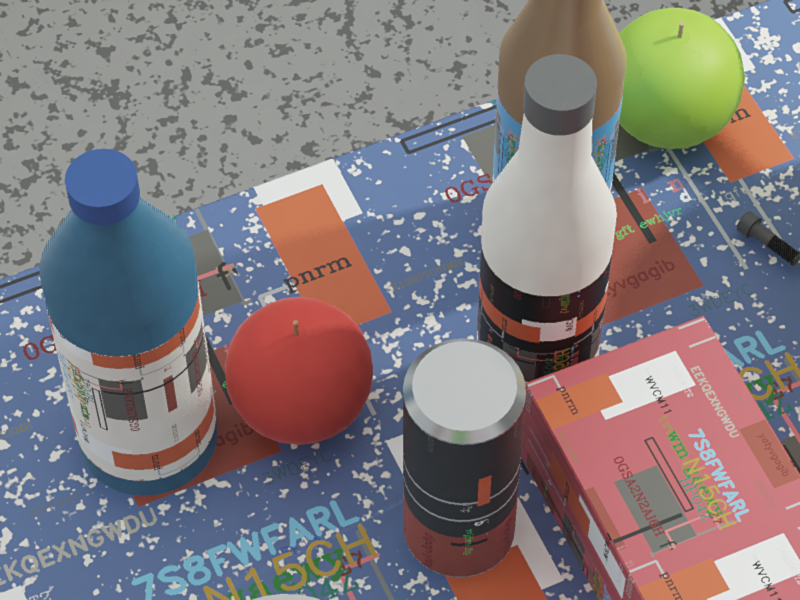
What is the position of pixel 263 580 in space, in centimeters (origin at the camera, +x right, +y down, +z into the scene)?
(-6.4, 13.2, 109.9)

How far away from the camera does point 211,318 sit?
3.872 ft

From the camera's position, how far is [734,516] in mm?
1044

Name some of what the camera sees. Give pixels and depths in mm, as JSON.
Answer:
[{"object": "bottle", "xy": [548, 229], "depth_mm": 1018}, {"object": "bolt", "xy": [767, 237], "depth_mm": 1195}]

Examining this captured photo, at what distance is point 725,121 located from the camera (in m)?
1.209

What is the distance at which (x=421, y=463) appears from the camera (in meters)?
1.019

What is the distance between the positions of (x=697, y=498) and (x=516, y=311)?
11.8cm

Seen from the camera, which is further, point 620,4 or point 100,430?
point 620,4

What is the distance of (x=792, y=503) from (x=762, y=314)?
0.158 meters

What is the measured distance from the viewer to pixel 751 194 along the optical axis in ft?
4.008

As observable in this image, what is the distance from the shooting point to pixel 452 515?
3.426 feet

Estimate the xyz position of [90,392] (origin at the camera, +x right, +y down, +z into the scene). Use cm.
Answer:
(-14.0, 4.2, 105.1)

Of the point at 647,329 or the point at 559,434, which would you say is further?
the point at 647,329

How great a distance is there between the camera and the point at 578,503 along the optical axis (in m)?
1.066

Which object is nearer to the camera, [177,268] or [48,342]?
[177,268]

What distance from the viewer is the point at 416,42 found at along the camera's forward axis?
6.886 feet

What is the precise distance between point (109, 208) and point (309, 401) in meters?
0.175

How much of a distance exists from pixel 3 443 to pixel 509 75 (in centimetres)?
30.6
